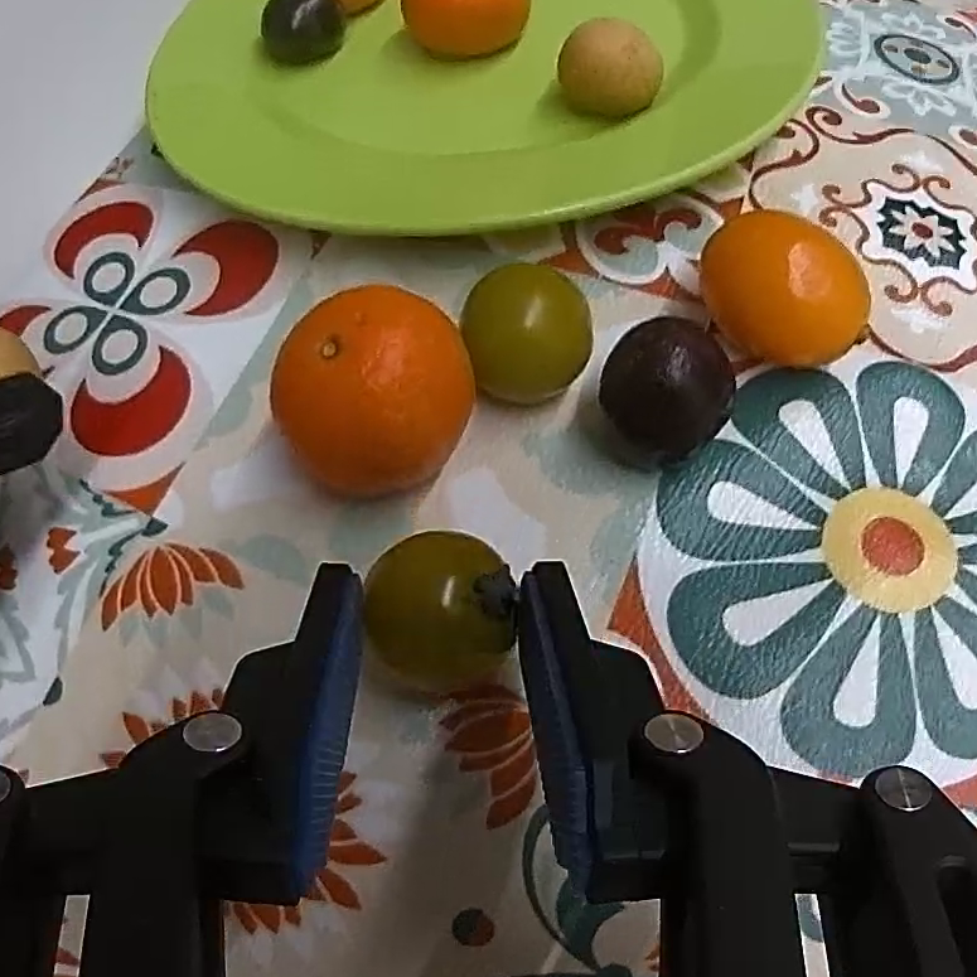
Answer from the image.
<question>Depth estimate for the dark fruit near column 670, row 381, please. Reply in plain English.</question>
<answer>Its depth is about 0.138 m.</answer>
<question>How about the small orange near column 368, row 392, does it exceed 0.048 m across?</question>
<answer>no</answer>
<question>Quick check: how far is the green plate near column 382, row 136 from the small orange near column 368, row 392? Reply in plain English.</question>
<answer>They're about 0.105 m apart.</answer>
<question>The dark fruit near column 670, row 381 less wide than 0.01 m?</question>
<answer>no</answer>
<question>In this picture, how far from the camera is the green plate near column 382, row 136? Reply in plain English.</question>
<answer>I'd say 0.214 m.</answer>
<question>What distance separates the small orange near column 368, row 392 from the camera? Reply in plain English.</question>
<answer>Depth: 0.136 m.</answer>
